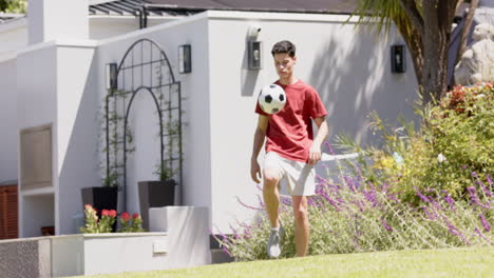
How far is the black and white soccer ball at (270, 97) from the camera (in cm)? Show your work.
Opposite edges: (272, 83), (272, 114)
Actual size ≈ 24.5 cm
Size in the image = 114 - 83 = 31 px
Focal length ≈ 1250 px
Distance = focal length × actual size / size in the image = 1250 × 24.5 / 31 = 987.9 cm
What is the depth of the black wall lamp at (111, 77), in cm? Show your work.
Opposite edges: (111, 62), (112, 89)
Actual size ≈ 36.4 cm
Size in the image = √((112 - 111)² + (89 - 62)²) = 27 px
Distance = focal length × actual size / size in the image = 1250 × 36.4 / 27 = 1685.2 cm
